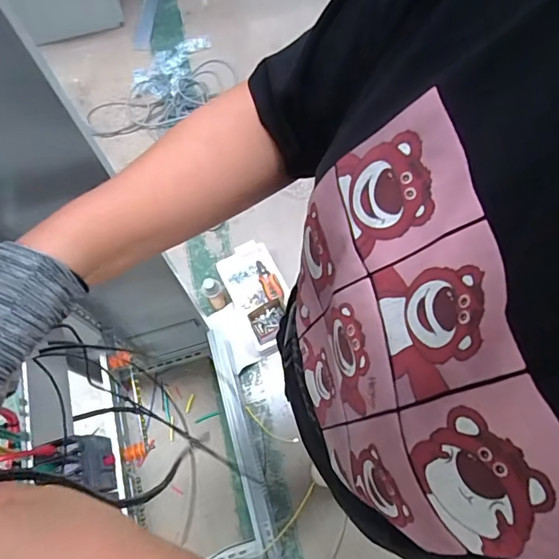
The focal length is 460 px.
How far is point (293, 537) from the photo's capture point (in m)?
1.19

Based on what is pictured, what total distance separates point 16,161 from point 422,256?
530 millimetres

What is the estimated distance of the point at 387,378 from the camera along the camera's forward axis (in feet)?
0.73

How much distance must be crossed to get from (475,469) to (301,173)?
0.891ft

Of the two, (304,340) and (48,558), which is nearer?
(48,558)

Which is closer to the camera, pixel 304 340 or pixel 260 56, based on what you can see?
pixel 304 340

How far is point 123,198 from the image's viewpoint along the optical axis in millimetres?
295

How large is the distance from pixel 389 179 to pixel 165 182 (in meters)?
0.16

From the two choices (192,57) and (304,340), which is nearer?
(304,340)

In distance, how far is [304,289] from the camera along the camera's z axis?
1.037 feet

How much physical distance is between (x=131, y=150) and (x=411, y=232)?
161.4 centimetres

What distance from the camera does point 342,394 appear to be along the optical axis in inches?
10.45

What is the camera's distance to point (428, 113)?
21.1 centimetres

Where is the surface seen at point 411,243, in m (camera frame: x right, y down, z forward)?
(0.064, -0.018, 0.221)

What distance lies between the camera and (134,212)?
11.84 inches

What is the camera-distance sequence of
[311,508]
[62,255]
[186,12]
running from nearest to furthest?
[62,255] < [311,508] < [186,12]

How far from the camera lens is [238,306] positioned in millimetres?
1425

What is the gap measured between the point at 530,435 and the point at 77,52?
2.06 metres

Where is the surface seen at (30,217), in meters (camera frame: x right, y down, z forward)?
(-0.362, -0.090, 0.665)

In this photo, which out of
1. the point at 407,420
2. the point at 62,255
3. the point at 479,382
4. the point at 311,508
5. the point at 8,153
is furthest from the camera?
the point at 311,508

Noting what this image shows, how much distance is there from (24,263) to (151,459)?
31.00 inches

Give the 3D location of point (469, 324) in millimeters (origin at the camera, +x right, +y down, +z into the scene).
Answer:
(80, 19, 191)

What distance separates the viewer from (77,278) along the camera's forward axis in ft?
0.90
